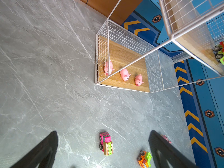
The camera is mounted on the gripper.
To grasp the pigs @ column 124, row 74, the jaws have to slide right.
